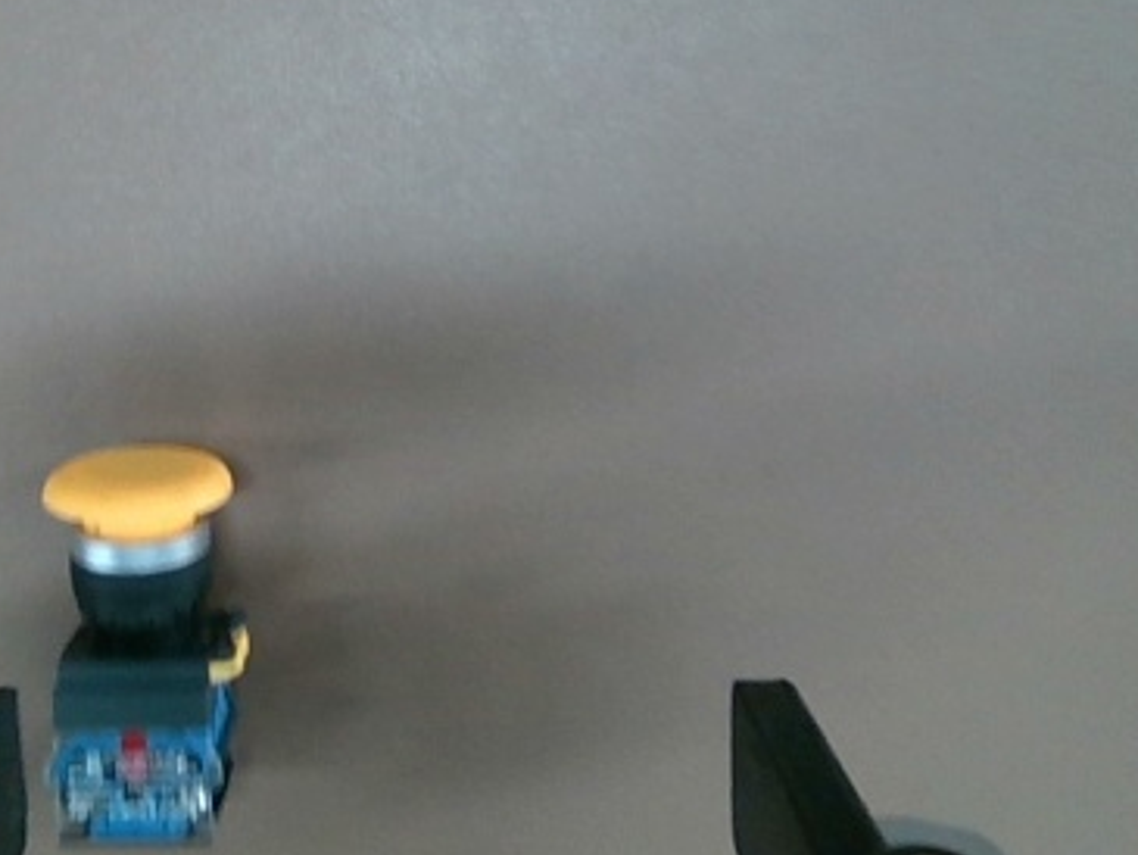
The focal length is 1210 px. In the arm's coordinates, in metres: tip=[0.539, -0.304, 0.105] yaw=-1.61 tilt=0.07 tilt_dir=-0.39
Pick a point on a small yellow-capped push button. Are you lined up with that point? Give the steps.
Small yellow-capped push button: at (141, 494)
Where the gripper would land: (391, 505)
Gap right in the image ≈ -0.050 m
Gap up in the image ≈ 0.010 m
Image right, in the arm's axes = (cos(yaw), sin(yaw)) = (cos(-1.61), sin(-1.61)) = (-0.039, -0.999)
Image up, in the arm's axes = (-sin(yaw), cos(yaw)) = (0.999, -0.039)
Move = gap right × image right + gap up × image up = -0.050 × (-0.039, -0.999) + 0.010 × (0.999, -0.039) = (0.012, 0.050) m
Target = tip + move = (0.539, -0.304) + (0.012, 0.050) = (0.551, -0.254) m
Length of the move = √(0.012² + 0.050²) = 0.051 m
Lined up (within 0.02 m)? 0.051 ≥ 0.02, so no
